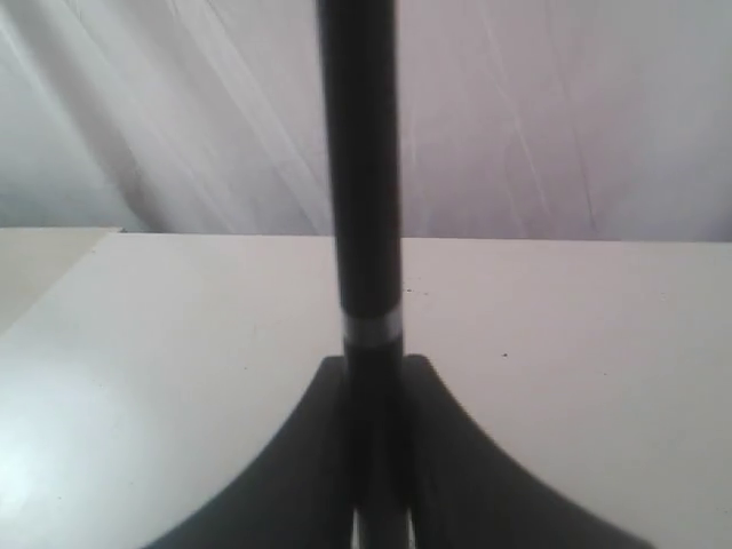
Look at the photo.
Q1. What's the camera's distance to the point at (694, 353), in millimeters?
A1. 396 millimeters or so.

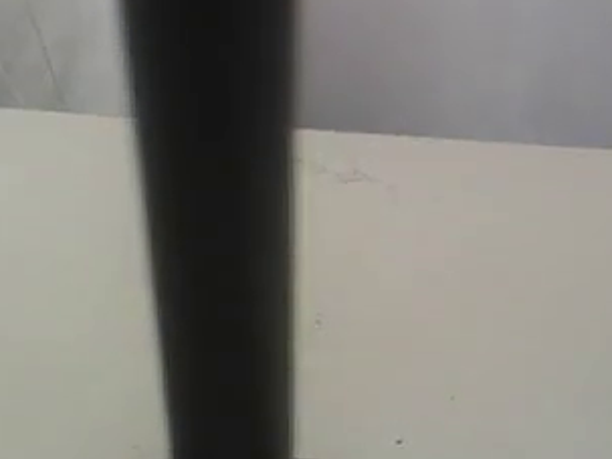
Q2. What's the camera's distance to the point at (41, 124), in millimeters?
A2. 608 millimeters or so.

